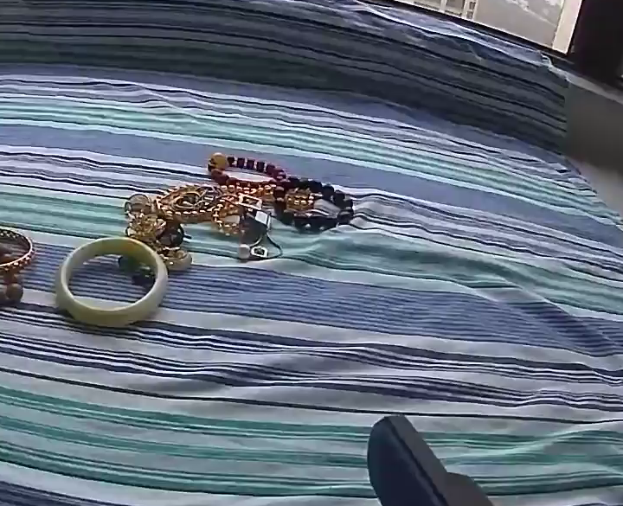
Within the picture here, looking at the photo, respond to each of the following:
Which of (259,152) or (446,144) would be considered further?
(446,144)

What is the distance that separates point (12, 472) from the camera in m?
0.220

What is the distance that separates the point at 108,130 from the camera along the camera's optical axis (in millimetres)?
517

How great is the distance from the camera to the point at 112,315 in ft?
1.022

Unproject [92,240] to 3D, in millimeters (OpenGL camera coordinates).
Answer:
(-164, 10, -376)

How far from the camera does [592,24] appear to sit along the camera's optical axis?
2.785 ft

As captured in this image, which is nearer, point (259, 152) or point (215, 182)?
point (215, 182)

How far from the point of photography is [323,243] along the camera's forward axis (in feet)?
1.413

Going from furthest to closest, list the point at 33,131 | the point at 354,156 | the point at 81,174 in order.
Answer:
the point at 354,156 > the point at 33,131 > the point at 81,174

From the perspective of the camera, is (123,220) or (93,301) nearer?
(93,301)

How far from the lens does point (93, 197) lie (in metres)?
0.418

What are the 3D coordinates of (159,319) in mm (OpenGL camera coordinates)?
(-97, -43, -331)

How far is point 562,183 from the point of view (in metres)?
0.689

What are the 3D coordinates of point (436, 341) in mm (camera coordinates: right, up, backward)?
(93, -62, -377)

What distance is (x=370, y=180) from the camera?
545 mm

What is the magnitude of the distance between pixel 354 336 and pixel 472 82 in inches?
21.26

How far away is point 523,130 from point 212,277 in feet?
2.029

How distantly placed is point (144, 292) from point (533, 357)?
300 mm

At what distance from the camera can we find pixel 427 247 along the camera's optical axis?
1.541 ft

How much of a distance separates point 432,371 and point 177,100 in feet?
1.436

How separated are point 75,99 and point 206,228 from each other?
29.0cm

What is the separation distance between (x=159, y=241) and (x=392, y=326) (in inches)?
7.21

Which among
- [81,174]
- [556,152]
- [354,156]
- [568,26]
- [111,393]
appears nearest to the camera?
[111,393]
